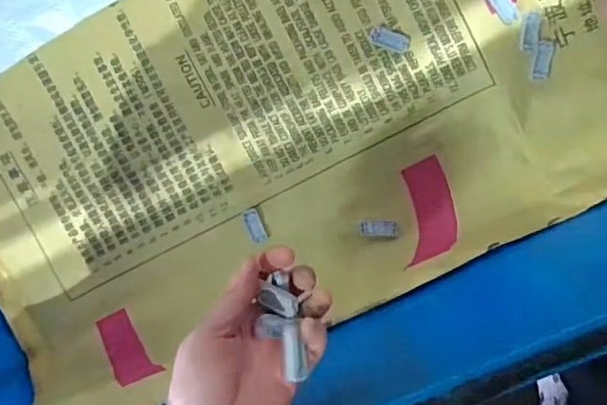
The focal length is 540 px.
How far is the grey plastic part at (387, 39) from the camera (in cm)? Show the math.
Edges: (370, 31), (410, 47)
True size ~ 3.9 cm
Size in the image = sqrt((410 - 370)**2 + (47 - 31)**2) = 43 px
Depth = focal length * true size / size in the image = 540 * 3.9 / 43 = 49.0 cm
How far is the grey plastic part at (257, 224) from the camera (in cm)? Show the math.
Edges: (248, 209), (262, 244)
True size ~ 3.7 cm
Size in the image = sqrt((262 - 248)**2 + (244 - 209)**2) = 38 px
Depth = focal length * true size / size in the image = 540 * 3.7 / 38 = 52.6 cm
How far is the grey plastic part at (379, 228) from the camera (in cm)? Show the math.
Edges: (359, 229), (399, 229)
True size ~ 3.8 cm
Size in the image = 399 - 359 = 40 px
Depth = focal length * true size / size in the image = 540 * 3.8 / 40 = 51.3 cm
